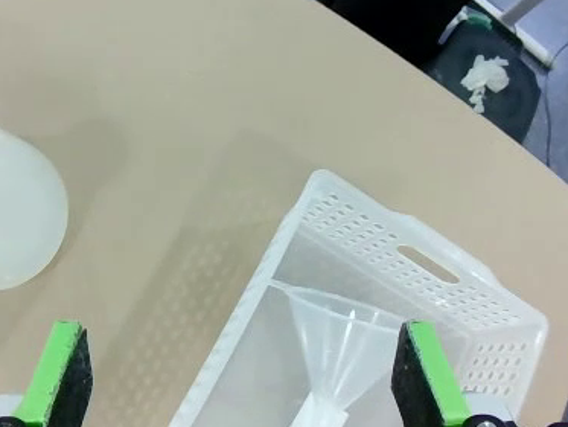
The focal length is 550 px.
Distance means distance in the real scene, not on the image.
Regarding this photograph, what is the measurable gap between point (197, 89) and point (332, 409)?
25.9 cm

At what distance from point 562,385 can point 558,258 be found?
0.120 metres

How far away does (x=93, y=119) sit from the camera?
0.376 m

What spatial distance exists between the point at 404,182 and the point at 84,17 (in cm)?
28.9

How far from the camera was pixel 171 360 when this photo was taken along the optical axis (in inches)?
14.15

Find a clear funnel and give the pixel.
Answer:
[328, 368]

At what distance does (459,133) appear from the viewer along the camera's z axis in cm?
48.1

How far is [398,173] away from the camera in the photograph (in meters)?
0.449

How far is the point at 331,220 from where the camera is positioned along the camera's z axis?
1.243ft

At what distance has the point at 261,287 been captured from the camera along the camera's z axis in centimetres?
32.1

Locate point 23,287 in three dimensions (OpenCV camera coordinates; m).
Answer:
(-0.171, 0.051, 0.337)

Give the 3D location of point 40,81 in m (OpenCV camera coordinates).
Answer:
(-0.177, -0.095, 0.369)

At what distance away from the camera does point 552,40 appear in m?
1.774

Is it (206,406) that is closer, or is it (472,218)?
(206,406)

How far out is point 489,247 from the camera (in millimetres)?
464

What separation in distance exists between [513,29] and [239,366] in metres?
1.678

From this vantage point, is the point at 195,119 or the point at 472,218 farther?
the point at 472,218

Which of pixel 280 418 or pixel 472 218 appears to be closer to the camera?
pixel 280 418
